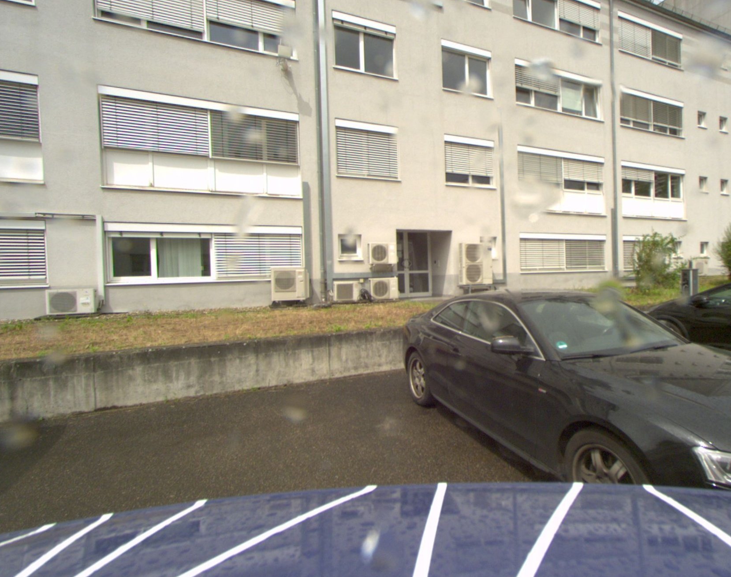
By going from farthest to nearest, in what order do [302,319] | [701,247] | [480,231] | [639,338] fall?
1. [701,247]
2. [480,231]
3. [302,319]
4. [639,338]

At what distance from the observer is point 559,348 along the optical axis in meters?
3.97

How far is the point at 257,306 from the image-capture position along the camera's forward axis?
1113 cm

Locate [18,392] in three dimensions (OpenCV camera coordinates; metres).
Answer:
(-3.64, 1.12, 5.20)

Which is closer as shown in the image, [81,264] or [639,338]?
[639,338]

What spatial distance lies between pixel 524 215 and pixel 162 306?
10.9 meters

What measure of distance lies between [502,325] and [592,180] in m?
13.9

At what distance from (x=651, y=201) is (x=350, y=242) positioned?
13182 mm

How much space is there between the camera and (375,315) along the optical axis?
373 inches

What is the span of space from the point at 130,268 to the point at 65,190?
2.01m

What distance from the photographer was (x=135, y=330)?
892cm

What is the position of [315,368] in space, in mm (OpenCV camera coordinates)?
(-636, 1147, 6022)

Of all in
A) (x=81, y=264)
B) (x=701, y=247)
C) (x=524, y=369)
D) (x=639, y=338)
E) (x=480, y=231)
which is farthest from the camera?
(x=701, y=247)

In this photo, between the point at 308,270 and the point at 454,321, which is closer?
the point at 454,321

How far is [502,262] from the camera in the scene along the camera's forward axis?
12988mm

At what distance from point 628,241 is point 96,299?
1716cm

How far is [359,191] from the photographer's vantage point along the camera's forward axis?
11715 millimetres

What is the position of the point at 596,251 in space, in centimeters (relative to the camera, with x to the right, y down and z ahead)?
(1097, -177, 1725)

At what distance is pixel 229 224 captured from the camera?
10.9 m

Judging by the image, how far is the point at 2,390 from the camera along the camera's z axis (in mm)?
5181

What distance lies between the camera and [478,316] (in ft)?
12.0

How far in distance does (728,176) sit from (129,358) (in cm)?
2371

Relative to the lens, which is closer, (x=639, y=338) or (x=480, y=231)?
(x=639, y=338)
